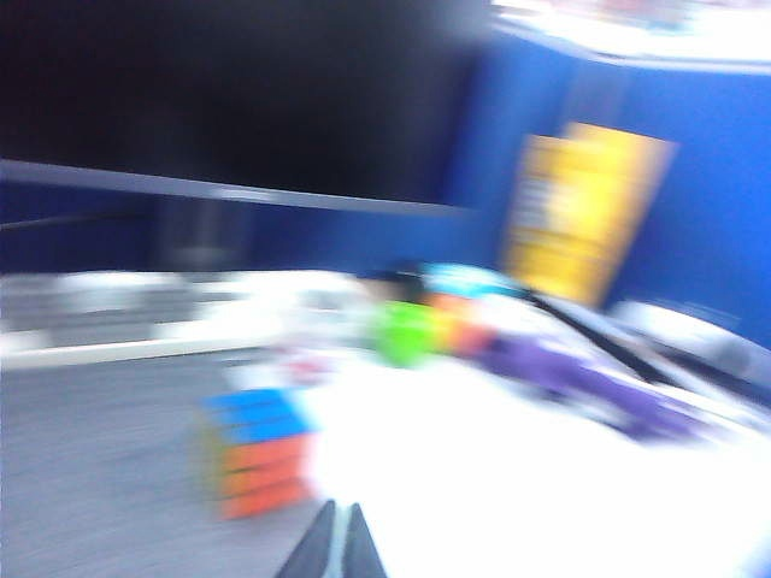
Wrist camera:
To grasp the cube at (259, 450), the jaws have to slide left.
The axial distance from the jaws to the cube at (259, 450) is 7 inches.
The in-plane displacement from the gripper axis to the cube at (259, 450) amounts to 3 inches to the left and 7 inches down.
